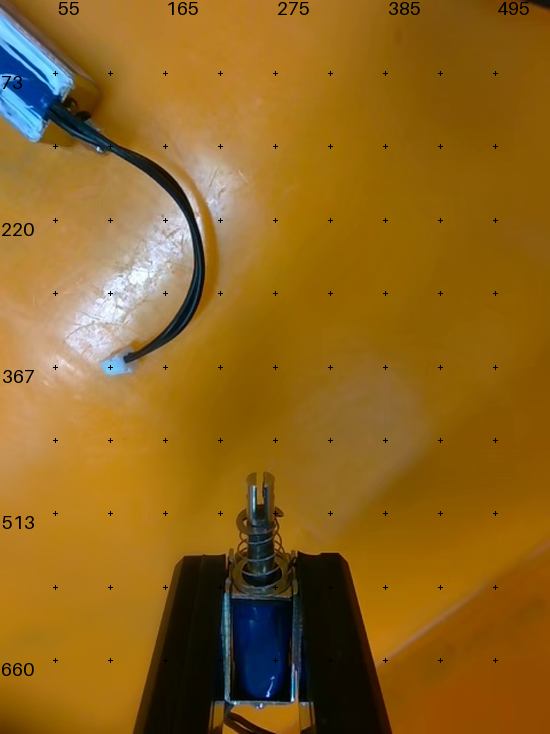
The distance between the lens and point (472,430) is 12cm.
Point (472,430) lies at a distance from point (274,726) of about 14cm.
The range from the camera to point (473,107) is 10cm.
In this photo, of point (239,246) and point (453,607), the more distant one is point (453,607).
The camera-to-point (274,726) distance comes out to 17cm.
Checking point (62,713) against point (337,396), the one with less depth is point (337,396).
